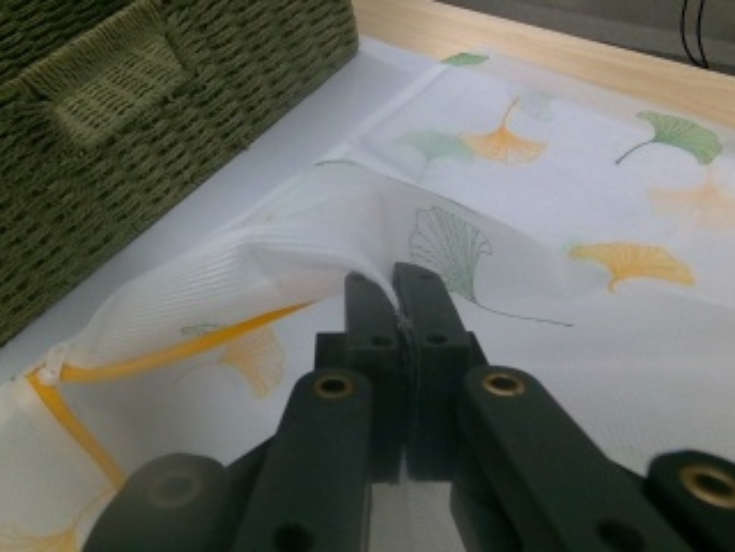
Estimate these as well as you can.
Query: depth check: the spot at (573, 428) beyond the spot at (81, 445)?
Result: no
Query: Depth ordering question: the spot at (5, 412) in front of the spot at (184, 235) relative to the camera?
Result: yes
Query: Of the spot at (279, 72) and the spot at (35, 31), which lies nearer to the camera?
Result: the spot at (279, 72)
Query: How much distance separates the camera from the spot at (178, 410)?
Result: 261 mm
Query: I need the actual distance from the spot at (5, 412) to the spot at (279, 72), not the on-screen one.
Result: 285 mm
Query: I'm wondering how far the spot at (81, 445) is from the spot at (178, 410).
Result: 55 mm
